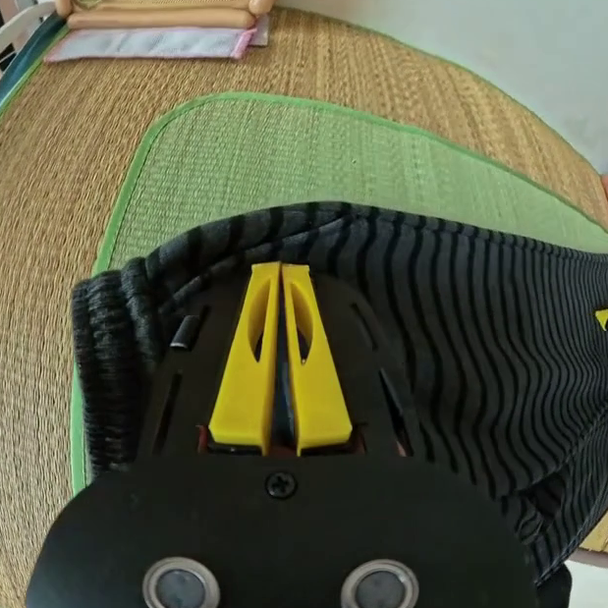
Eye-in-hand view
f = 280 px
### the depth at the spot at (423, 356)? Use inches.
7.7 inches

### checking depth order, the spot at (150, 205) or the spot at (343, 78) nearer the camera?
The spot at (150, 205)

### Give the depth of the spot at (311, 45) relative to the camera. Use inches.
10.5 inches

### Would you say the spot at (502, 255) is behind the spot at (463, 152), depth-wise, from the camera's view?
Nope

